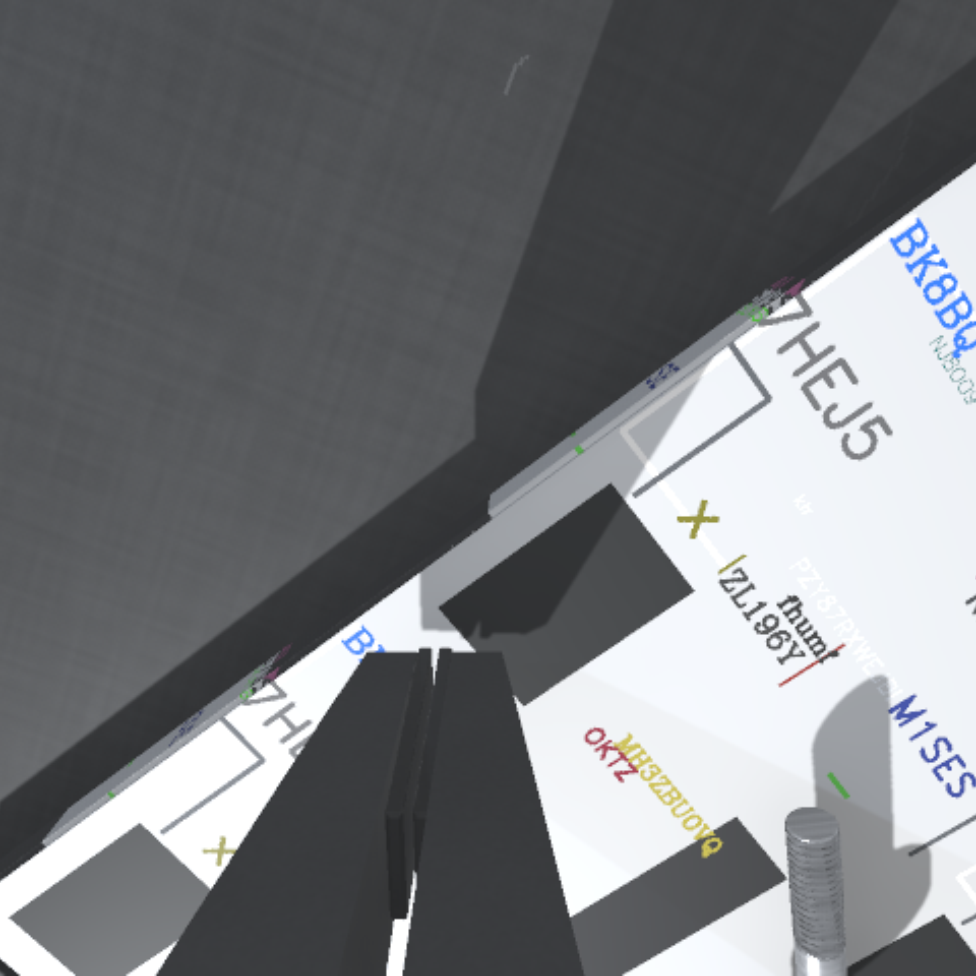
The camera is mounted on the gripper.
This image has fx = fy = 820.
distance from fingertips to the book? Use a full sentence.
Right now, the book is 5.1 cm from the gripper tips.
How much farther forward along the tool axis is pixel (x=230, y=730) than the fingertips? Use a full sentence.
The approach-axis offset between the TCP and pixel (x=230, y=730) is 0.7 cm.
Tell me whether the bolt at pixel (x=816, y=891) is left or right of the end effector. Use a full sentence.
Compared with the jaws, the bolt at pixel (x=816, y=891) is off to the right.
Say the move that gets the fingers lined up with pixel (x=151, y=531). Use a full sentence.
To aim the arm at pixel (x=151, y=531), jog it 4.6 cm to the left and 1.8 cm up.
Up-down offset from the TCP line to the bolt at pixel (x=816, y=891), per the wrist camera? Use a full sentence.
The gripper-frame vertical offset from the gripper line to the bolt at pixel (x=816, y=891) comes out to 3.1 cm down.
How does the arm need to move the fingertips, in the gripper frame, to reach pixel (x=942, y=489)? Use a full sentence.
To land the fingertips on pixel (x=942, y=489), translate the gripper 7.2 cm to the right, 2.9 cm up and 0.6 cm forward.
